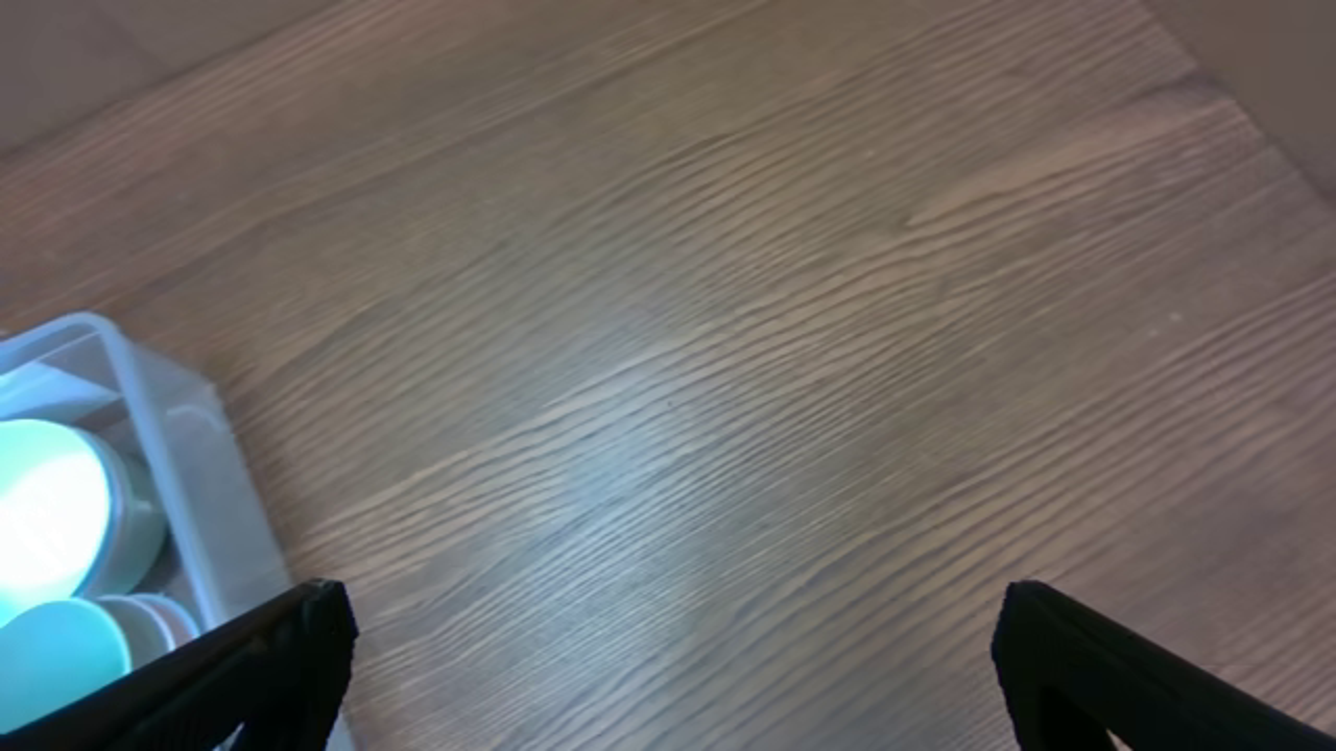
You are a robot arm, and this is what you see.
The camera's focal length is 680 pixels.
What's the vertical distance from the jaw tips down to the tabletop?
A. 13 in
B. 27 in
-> A.
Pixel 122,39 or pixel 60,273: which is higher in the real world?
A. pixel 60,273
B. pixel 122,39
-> B.
